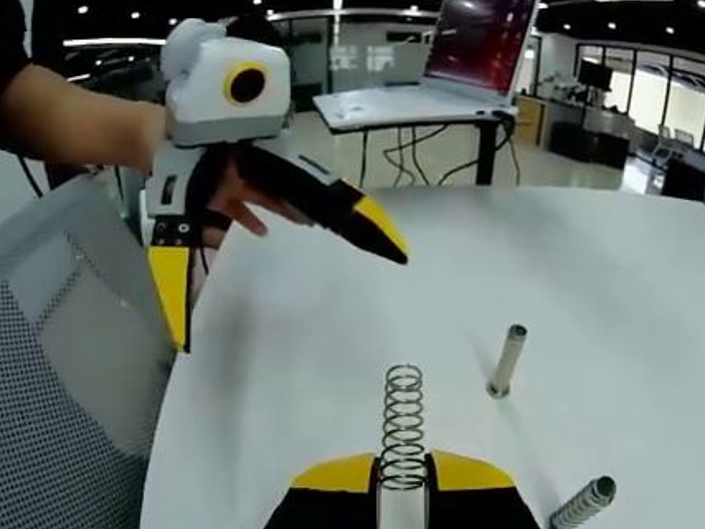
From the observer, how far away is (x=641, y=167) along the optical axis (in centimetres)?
382.3

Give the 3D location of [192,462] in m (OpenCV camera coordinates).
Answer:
(-0.107, 0.122, 0.183)

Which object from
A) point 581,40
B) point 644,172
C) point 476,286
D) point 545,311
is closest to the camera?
point 545,311

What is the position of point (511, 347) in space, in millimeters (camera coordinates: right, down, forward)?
(96, 50, 193)

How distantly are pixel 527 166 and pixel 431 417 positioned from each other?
4073 millimetres

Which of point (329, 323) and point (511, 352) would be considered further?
point (329, 323)

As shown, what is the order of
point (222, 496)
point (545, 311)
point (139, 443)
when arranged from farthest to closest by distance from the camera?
point (545, 311)
point (139, 443)
point (222, 496)

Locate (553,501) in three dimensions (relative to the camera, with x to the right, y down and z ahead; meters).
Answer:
(0.113, 0.134, 0.141)

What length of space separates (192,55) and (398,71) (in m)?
5.677

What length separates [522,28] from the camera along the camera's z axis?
358mm

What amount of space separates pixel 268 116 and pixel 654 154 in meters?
5.817

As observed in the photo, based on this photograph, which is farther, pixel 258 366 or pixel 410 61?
pixel 410 61

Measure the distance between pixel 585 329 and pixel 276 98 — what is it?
1.015ft

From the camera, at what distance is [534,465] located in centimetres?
16.5

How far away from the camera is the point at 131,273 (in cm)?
27.0

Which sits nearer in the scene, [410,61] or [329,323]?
[329,323]

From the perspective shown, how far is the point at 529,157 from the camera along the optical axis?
3.866 meters

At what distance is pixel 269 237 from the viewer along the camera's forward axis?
444 mm

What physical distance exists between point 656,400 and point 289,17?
6.156m

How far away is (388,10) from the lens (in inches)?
175.17

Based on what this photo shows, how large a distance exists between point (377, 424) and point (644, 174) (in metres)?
5.677

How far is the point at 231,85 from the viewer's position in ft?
0.575

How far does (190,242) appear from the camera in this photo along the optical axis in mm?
170
